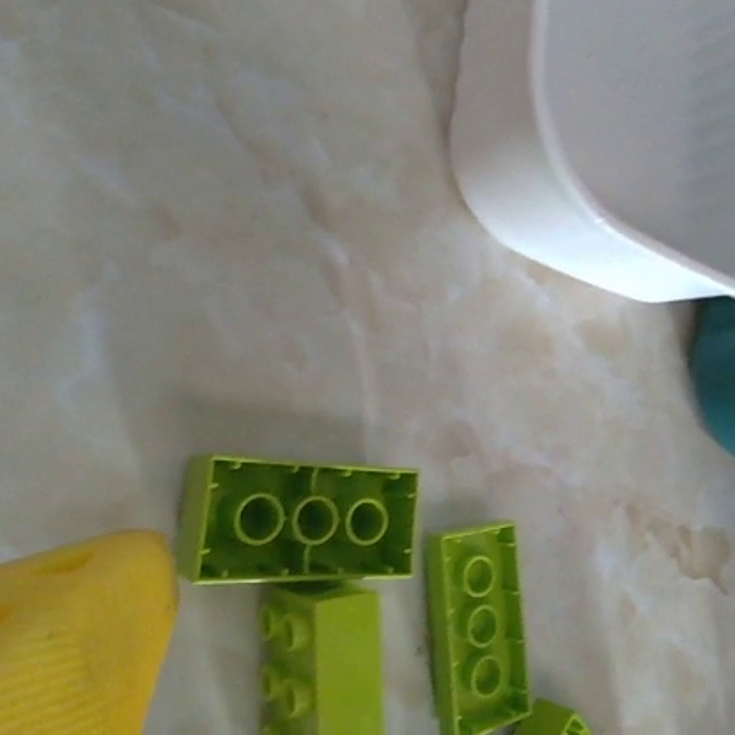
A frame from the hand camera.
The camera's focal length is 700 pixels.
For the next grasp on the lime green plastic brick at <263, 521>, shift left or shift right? left
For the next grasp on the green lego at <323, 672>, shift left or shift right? left
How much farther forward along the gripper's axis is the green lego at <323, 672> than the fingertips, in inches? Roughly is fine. 2 in
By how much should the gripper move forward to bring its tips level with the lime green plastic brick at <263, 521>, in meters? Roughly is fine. 0.07 m
